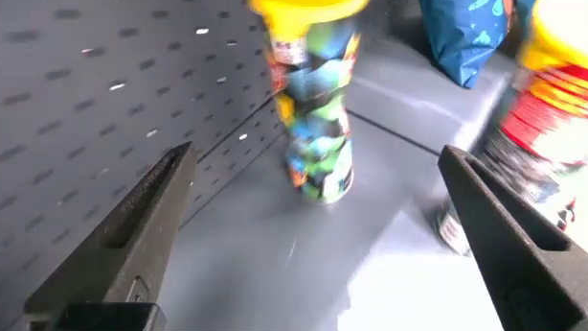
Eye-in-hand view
Tell me how far into the scene the spot at pixel 72,181 sits, measured from the camera.
A) 5 in B) 9 in

B

How far is the spot at pixel 374,279 from me, looking through this camera?
A) 7 in B) 17 in C) 5 in D) 11 in

D

As seen in the photo, which lies farther from the camera: the spot at pixel 3,246 or the spot at pixel 395,283?
A) the spot at pixel 3,246 B) the spot at pixel 395,283

B

I'm checking: the spot at pixel 554,50 further than 10 in from the camera?
A) Yes B) No

B

Order the spot at pixel 80,77 and the spot at pixel 487,216 by distance to the camera: which is closest?
A) the spot at pixel 80,77 B) the spot at pixel 487,216

B

What is the true 3D distance from the spot at pixel 374,279 to the spot at pixel 72,181?
A) 10 in B) 5 in

A

What is the true 3D distance from the spot at pixel 80,77 to the spot at pixel 3,246?
A) 5 in B) 15 in C) 3 in D) 8 in

A

